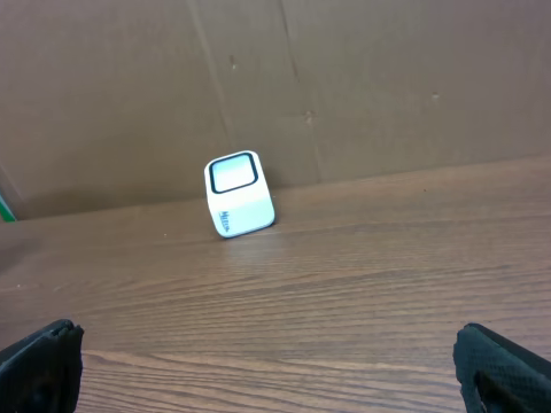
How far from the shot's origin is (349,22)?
0.523m

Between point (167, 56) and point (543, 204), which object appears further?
point (167, 56)

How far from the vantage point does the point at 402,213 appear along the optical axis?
19.37 inches

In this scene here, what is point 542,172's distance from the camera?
1.620ft

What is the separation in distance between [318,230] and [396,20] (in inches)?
12.10

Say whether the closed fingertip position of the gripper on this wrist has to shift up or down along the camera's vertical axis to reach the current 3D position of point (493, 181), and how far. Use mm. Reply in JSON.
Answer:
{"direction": "up", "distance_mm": 68}

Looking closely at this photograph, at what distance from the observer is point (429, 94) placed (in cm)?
53.9

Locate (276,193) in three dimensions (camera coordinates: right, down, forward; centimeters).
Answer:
(0.1, -2.3, 66.2)

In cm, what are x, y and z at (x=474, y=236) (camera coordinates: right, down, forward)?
(22.0, 3.4, 40.8)

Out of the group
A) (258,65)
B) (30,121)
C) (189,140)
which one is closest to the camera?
(258,65)

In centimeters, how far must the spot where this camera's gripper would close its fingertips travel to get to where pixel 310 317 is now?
28.1

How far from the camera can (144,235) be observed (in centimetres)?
64.2

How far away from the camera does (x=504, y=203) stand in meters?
0.453

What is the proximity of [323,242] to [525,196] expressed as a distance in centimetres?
25.6

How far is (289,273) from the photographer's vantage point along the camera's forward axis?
1.435 feet

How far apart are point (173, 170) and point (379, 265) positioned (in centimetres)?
47.6

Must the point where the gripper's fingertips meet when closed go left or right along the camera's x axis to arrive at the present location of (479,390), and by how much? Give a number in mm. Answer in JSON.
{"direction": "right", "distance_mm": 46}

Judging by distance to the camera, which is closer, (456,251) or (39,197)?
(456,251)

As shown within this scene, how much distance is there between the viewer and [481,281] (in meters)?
0.348

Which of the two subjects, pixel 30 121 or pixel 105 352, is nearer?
pixel 105 352

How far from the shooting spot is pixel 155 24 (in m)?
0.602

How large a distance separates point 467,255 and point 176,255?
0.385 metres

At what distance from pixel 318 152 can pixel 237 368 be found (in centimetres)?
39.8

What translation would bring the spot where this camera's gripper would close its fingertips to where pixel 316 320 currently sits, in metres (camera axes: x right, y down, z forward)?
(0.039, 0.076, 0.264)

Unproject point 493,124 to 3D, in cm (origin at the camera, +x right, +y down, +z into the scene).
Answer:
(31.7, -12.0, 53.6)

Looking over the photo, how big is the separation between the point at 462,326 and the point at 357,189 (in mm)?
312

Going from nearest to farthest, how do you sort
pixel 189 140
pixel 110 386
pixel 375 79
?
pixel 110 386
pixel 375 79
pixel 189 140
